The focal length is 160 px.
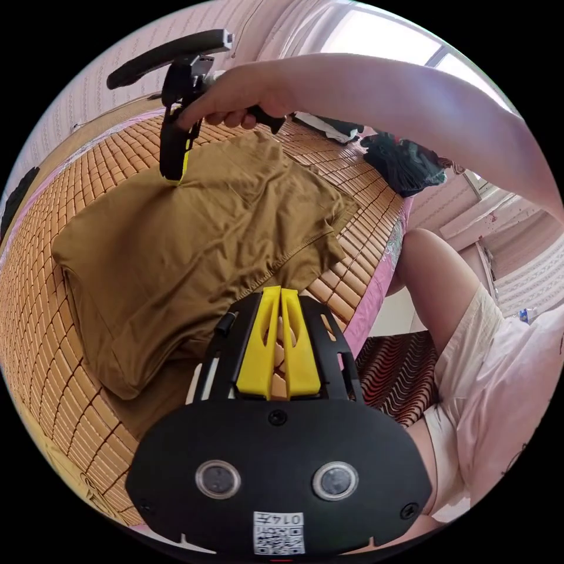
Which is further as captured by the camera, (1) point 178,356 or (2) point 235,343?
(1) point 178,356

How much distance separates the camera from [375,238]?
29.3 cm

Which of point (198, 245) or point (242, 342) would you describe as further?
point (198, 245)

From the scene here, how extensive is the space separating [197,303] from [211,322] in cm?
2.3

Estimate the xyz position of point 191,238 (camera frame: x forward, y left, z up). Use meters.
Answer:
(0.168, 0.109, 0.057)

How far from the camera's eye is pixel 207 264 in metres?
0.17

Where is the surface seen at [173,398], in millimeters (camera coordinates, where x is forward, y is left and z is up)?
(110, 105, -104)

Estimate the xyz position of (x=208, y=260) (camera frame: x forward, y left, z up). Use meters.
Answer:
(0.167, 0.085, 0.029)

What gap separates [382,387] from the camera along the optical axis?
322 millimetres

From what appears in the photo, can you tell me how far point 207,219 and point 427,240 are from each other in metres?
0.52

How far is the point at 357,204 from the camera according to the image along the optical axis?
0.981 ft

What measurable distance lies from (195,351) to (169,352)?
26 mm

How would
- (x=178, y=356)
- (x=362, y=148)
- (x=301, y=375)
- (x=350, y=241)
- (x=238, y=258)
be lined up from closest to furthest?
(x=301, y=375) < (x=178, y=356) < (x=238, y=258) < (x=350, y=241) < (x=362, y=148)

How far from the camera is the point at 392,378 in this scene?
320mm

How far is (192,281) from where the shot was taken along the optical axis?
0.505ft

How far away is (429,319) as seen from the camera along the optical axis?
303 mm

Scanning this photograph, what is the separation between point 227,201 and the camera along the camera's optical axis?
0.20 metres

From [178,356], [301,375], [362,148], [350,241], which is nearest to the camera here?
[301,375]

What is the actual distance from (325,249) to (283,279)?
0.08 meters

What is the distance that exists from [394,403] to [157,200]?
571 mm

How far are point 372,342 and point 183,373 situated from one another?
53.3 cm

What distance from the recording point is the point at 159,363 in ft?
0.38
